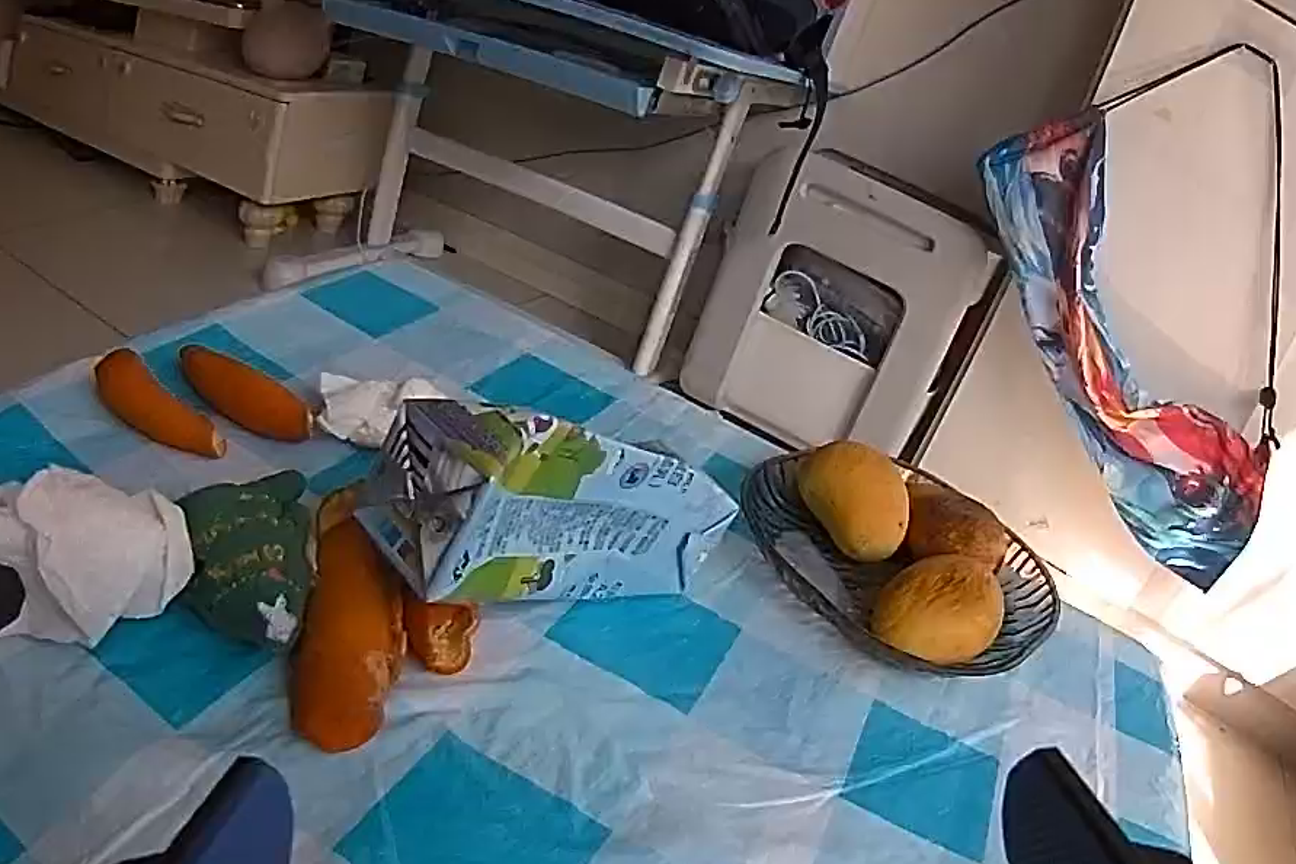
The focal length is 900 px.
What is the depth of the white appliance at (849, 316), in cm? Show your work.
True span ≈ 35.0 cm
Edge pixels: (725, 256), (943, 362)
Apparent span = √((943 - 725)² + (362 - 256)²) = 242 px
Distance = focal length × true span / apparent span = 900 × 35.0 / 242 = 130.2 cm
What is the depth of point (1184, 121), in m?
0.917
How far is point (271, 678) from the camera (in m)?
0.241
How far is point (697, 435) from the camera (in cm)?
43.9
